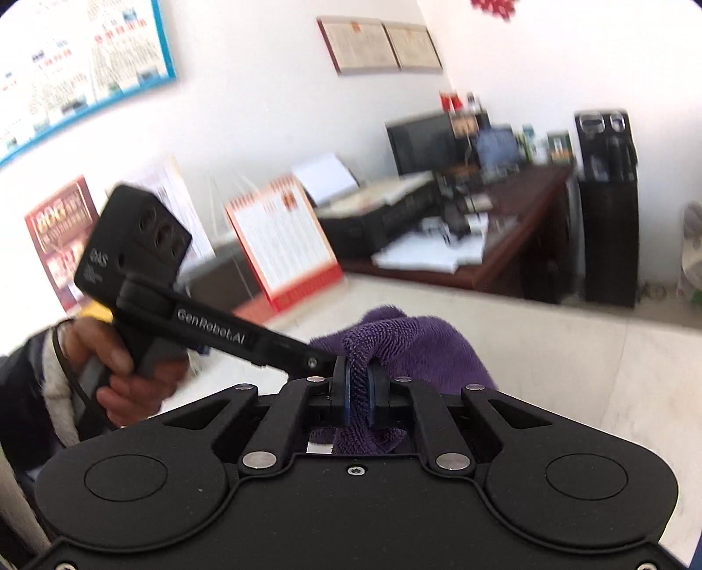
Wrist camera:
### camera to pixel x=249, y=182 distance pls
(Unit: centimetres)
About 102.4 centimetres from the camera.

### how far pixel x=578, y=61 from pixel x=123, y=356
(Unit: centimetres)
About 204.8 centimetres apart.

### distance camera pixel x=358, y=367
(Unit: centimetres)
Estimated at 13.7 centimetres.

